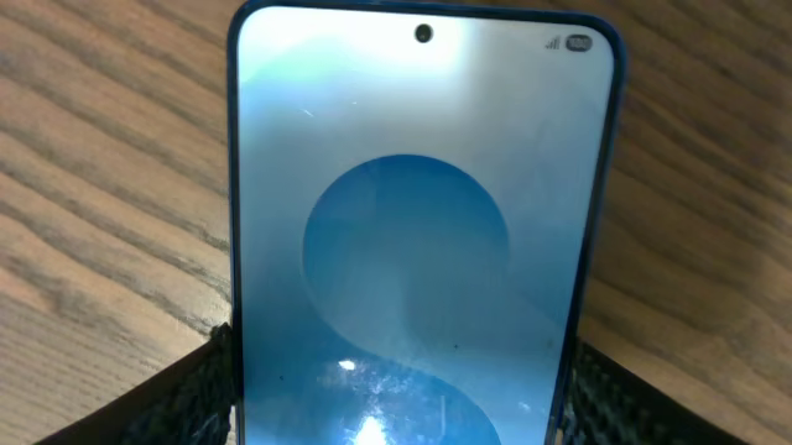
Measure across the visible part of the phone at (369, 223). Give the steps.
True size ≈ 7.5 cm
Opposite edges: (232, 223), (594, 223)
Apparent size = 594 − 232 = 362 px
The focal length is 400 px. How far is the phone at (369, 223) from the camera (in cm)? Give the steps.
Depth = focal length × true size / apparent size = 400 × 7.5 / 362 = 8.3 cm
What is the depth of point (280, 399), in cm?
9.2
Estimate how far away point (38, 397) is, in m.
0.10
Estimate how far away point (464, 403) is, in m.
0.09
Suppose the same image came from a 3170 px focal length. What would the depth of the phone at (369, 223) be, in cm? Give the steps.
Depth = focal length × true size / apparent size = 3170 × 7.5 / 362 = 65.7 cm
